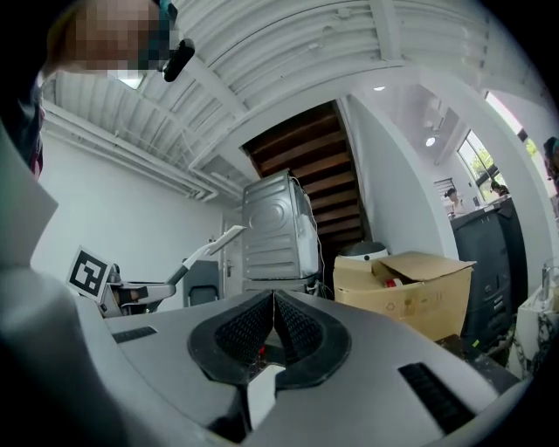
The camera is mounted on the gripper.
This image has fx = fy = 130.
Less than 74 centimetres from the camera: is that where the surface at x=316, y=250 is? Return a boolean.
False
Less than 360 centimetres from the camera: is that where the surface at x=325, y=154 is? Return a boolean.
True
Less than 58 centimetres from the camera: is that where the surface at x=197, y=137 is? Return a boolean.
False
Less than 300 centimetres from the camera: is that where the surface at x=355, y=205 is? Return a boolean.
True
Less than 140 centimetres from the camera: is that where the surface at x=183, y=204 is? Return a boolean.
False
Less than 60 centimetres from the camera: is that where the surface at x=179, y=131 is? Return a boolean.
False
